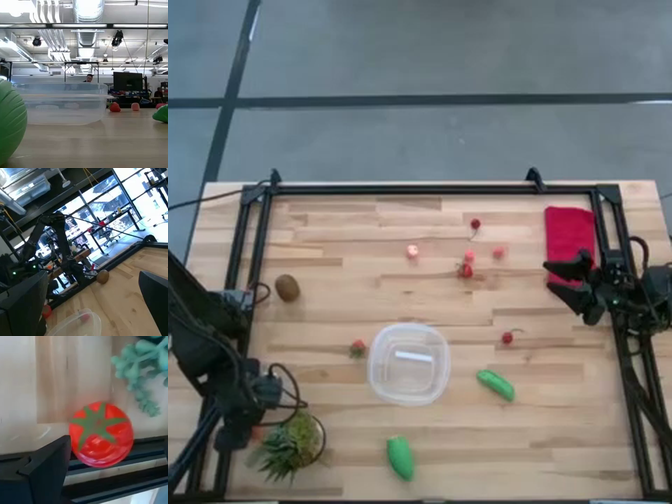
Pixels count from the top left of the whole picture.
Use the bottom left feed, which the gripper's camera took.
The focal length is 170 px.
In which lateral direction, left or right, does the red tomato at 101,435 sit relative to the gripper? left
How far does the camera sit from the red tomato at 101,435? 5 in
